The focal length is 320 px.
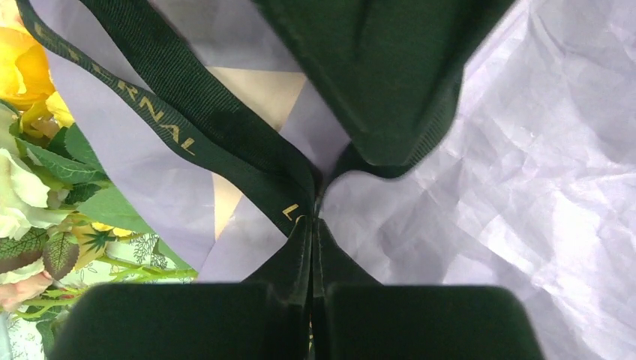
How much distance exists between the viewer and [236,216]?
0.160 meters

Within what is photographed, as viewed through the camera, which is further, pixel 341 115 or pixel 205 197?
pixel 205 197

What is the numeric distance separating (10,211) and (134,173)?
7.7 centimetres

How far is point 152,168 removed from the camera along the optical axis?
0.142m

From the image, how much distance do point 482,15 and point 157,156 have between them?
0.131 m

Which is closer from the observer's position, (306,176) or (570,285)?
(306,176)

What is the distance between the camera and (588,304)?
6.28 inches

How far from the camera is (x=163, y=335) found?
3.0 centimetres

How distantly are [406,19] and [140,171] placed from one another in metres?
0.128

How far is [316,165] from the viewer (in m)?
0.134

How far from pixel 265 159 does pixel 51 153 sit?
0.101 metres

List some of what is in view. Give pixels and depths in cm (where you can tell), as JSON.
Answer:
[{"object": "paper", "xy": [525, 187]}, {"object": "black ribbon", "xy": [169, 112], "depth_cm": 12.6}]

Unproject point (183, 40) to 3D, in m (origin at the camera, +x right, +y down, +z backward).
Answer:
(-0.051, -0.054, -0.121)

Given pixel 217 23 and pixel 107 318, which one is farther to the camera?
pixel 217 23

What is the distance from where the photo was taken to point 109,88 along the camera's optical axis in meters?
0.128

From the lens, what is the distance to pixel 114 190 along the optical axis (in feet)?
0.530

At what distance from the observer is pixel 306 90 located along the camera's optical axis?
0.125 meters

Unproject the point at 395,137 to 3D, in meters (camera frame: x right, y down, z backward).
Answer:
(0.019, -0.011, -0.081)
